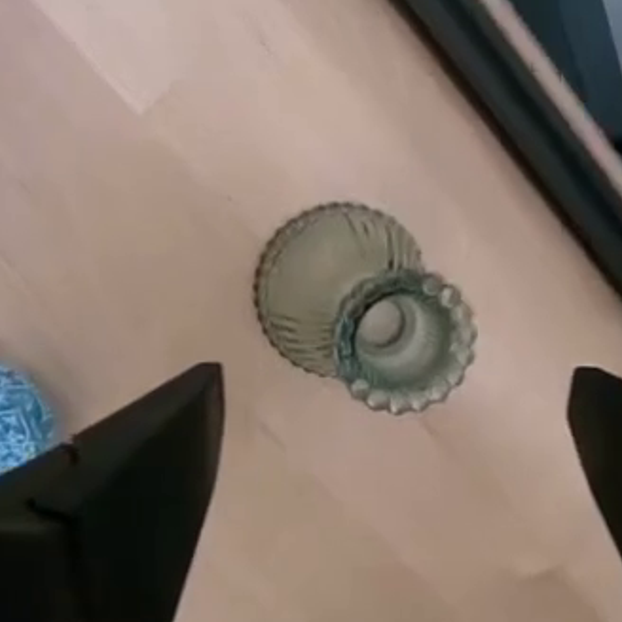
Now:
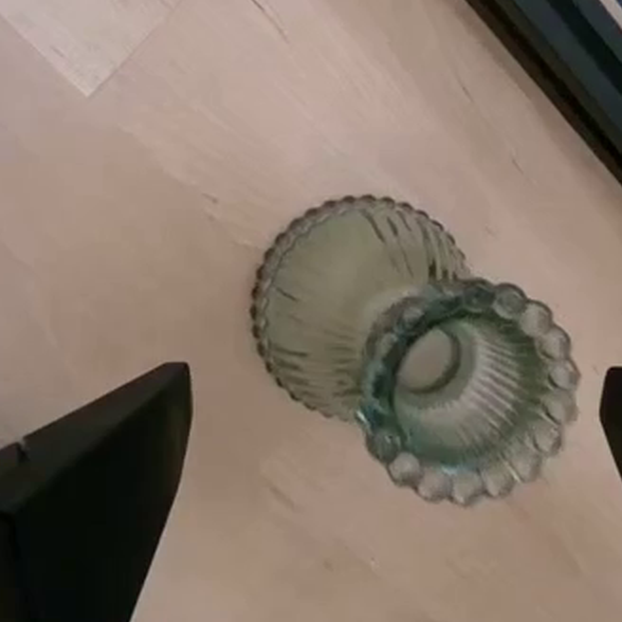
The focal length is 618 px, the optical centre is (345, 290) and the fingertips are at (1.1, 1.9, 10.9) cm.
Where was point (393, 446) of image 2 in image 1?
[353, 373]
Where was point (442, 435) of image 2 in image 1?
[387, 372]
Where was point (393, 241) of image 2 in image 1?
[364, 239]
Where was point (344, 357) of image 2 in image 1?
[325, 320]
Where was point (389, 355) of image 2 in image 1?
[352, 314]
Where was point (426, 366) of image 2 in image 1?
[378, 325]
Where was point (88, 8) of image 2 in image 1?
[143, 47]
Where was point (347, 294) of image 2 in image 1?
[328, 276]
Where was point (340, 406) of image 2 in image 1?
[320, 358]
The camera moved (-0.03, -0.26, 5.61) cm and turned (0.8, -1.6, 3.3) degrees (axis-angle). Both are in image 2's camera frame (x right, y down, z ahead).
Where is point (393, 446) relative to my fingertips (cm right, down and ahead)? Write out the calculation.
In image 1: (353, 373)
Lens distortion: small
Without the rotation = (353, 373) rotated by (-0.8, 1.6, -3.3) degrees = (375, 381)
Disparity in y = 381 - 446 = -65 px
Pixels from centre = 381 - 290 = 91 px
Depth = (focal length × move down - pixels from centre × move ahead) / disparity = (618 × (-0.26) - 91 × 5.61) / (-65) = (-160.68 - 510.51) / (-65) = -671.19 / (-65) = 10.3 cm
Right of the camera = (x - centre x) × depth / focal length = (393 - 345) × 10.3 / 618 = 0.8 cm
Down from the camera = (y - centre y) × depth / focal length = (446 - 290) × 10.3 / 618 = 2.6 cm
Offset = (right, down, depth) - fingertips = (0.8, 2.6, 10.3) - (1.1, 1.9, 10.9) = (-0.3, 0.7, -0.6) cm
Would closing now pinch that exact spot? yes
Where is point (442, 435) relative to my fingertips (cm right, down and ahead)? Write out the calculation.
In image 1: (387, 372)
Lens distortion: small
Without the rotation = (387, 372) rotated by (-0.8, 1.6, -3.3) degrees = (409, 378)
Disparity in y = 378 - 435 = -57 px
Pixels from centre = 378 - 290 = 88 px
Depth = (focal length × move down - pixels from centre × move ahead) / disparity = (618 × (-0.26) - 88 × 5.61) / (-57) = (-160.68 - 493.68) / (-57) = -654.36 / (-57) = 11.5 cm
Right of the camera = (x - centre x) × depth / focal length = (442 - 345) × 11.5 / 618 = 1.8 cm
Down from the camera = (y - centre y) × depth / focal length = (435 - 290) × 11.5 / 618 = 2.7 cm
Offset = (right, down, depth) - fingertips = (1.8, 2.7, 11.5) - (1.1, 1.9, 10.9) = (0.7, 0.8, 0.6) cm
Would closing now pinch that exact spot? maybe
